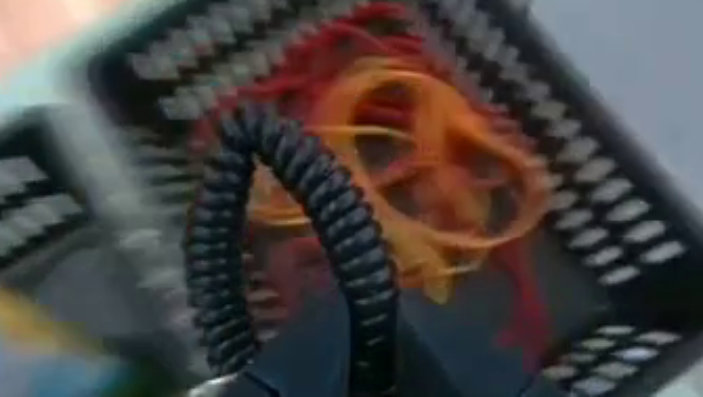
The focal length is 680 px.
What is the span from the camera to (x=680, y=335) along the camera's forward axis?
6.69 inches

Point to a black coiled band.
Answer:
(282,217)

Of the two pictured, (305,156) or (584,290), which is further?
(584,290)

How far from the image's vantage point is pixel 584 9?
54.22 inches

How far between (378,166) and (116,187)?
8.4 centimetres

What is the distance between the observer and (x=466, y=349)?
0.082 meters

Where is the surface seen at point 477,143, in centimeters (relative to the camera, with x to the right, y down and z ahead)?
(3.8, -1.7, 21.1)

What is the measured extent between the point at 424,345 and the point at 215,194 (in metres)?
0.054

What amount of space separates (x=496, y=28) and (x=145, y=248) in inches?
4.45

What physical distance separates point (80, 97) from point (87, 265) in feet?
0.233

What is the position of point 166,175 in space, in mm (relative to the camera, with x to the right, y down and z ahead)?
(-53, -7, 191)

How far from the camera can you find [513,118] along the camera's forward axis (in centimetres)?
20.4

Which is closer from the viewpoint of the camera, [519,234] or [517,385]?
[517,385]

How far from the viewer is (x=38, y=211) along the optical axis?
8.36 inches

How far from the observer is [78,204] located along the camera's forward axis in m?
0.221

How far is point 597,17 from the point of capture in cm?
137.1

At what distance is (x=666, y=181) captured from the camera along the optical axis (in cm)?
17.2

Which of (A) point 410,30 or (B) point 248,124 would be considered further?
(A) point 410,30
